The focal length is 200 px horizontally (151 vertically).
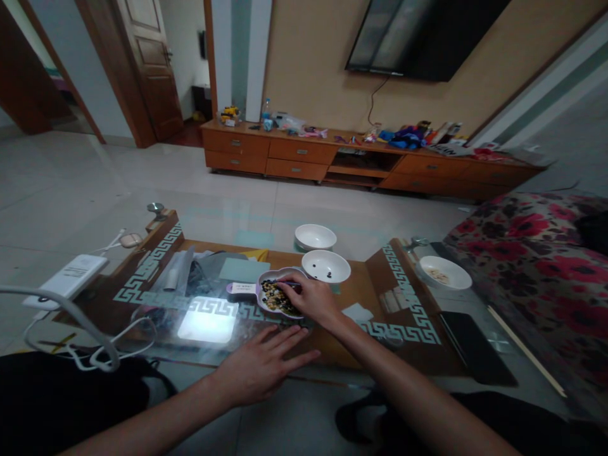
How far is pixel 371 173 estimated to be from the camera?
193.0cm

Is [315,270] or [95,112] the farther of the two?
[95,112]

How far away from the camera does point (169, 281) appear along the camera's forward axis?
0.68 metres

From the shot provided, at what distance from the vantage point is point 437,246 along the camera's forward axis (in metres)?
1.52

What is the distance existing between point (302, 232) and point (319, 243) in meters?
0.07

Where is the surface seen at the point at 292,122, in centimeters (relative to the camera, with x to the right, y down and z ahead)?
(-9.9, -109.3, 156.2)

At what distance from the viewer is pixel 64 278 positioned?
0.31 m

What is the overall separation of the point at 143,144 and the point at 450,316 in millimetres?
2992

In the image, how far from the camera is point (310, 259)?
1.777 ft

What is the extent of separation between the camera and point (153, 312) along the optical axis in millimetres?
506

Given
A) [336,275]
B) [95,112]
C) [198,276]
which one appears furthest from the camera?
[95,112]

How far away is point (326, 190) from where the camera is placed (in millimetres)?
1995

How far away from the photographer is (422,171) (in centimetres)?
191.3

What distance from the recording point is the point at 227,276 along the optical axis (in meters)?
0.47

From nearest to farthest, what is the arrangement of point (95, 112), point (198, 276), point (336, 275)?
point (336, 275) < point (198, 276) < point (95, 112)

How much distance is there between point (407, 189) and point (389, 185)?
0.21 meters

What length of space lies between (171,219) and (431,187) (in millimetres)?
2225

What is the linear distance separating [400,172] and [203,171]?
1860 mm

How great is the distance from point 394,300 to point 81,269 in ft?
3.35

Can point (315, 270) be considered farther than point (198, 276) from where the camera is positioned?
No

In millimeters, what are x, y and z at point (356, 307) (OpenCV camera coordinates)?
(201, 426, 850)

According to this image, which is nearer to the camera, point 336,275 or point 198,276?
point 336,275

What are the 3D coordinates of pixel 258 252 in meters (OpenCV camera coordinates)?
(-0.213, 0.152, 0.894)
